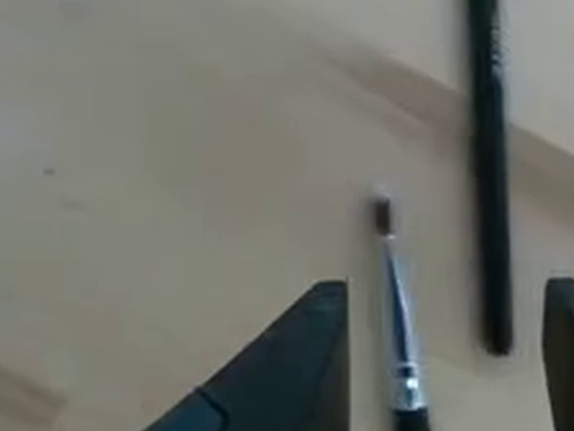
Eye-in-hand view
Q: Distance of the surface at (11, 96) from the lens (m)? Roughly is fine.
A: 0.14
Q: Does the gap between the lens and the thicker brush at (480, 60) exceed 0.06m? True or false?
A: true
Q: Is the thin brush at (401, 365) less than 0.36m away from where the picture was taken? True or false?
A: true
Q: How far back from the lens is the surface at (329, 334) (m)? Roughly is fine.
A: 0.09
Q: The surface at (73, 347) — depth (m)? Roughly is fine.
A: 0.14
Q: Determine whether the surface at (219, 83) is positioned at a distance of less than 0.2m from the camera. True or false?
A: true
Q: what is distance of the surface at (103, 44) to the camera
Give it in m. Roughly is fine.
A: 0.14
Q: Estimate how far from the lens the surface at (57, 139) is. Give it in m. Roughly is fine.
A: 0.14
